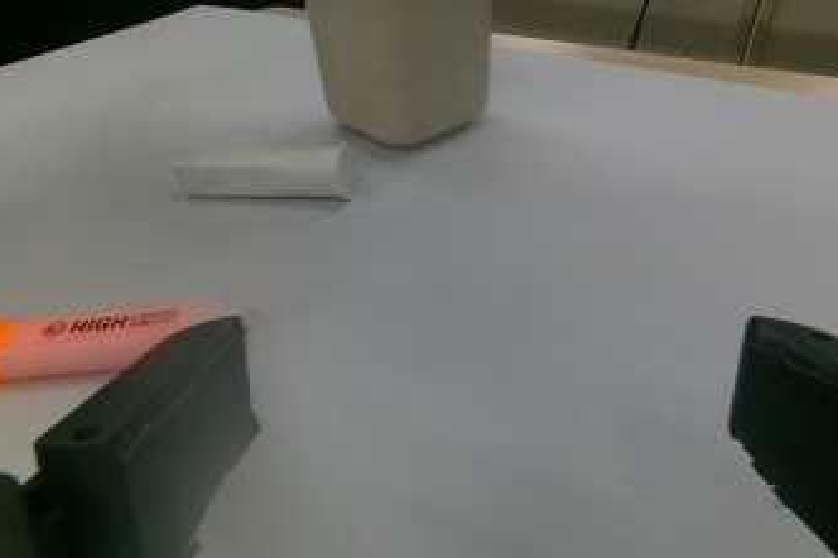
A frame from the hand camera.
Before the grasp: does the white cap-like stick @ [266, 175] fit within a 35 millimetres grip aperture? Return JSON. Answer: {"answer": true}
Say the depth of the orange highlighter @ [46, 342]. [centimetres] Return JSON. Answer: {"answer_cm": 18.7}
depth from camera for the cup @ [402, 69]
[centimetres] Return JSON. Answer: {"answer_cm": 27.6}
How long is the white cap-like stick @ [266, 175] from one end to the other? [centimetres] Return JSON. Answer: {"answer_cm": 9.2}
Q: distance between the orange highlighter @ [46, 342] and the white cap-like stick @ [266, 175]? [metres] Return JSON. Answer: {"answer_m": 0.127}
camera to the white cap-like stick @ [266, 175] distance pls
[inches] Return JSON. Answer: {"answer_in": 10.8}
